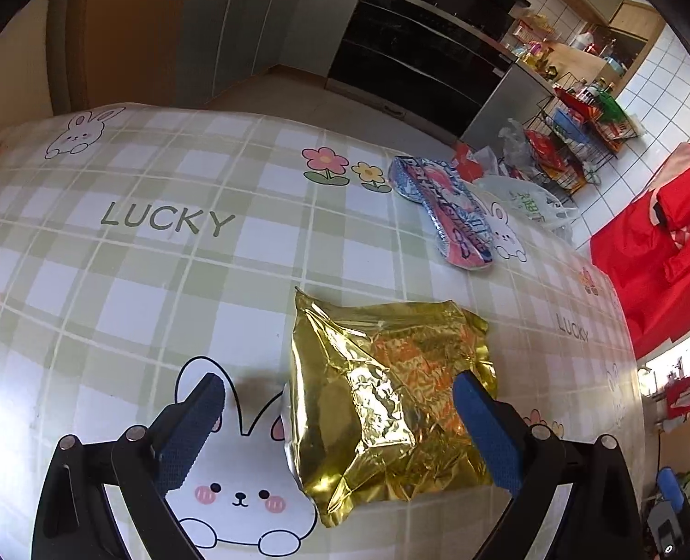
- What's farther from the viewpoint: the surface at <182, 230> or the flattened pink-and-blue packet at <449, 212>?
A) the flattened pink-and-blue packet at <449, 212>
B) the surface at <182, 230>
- A
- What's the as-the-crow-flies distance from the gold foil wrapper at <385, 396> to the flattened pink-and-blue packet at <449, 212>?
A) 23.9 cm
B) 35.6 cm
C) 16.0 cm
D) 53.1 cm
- C
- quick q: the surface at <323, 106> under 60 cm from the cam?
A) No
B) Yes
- A
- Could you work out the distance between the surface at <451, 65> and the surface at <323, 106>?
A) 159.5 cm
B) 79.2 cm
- B
